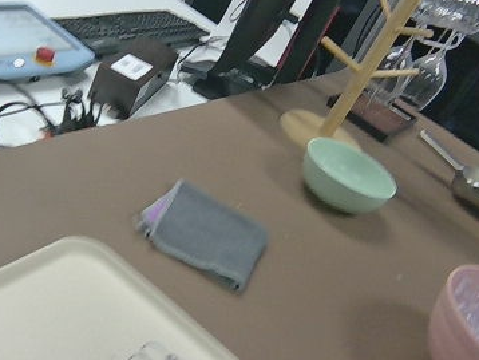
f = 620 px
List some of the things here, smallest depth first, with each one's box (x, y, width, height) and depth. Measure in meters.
gray cloth: [139, 179, 129, 113]; 0.561 m
green bowl: [302, 137, 94, 77]; 0.724 m
black power adapter box: [90, 37, 88, 81]; 0.795 m

